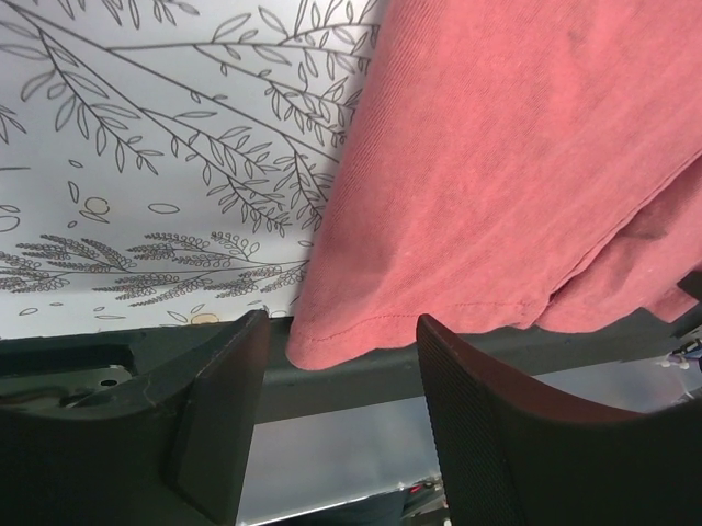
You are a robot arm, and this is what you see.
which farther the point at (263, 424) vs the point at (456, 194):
the point at (263, 424)
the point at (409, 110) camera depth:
112 millimetres
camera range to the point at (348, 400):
283 millimetres
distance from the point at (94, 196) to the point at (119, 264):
28 millimetres
